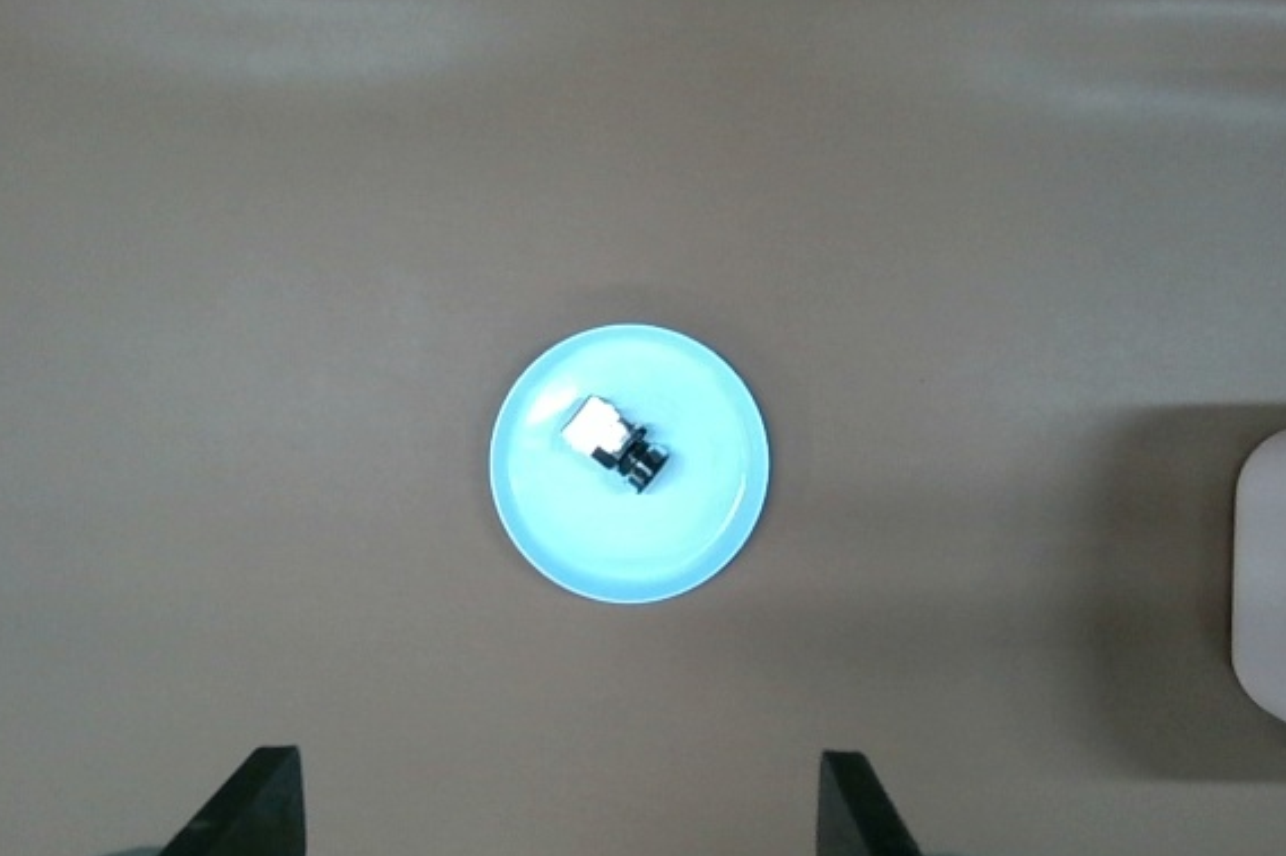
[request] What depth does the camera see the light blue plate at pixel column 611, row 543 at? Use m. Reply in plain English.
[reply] Estimated at 0.599 m.
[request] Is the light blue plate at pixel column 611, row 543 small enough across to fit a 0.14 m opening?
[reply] no
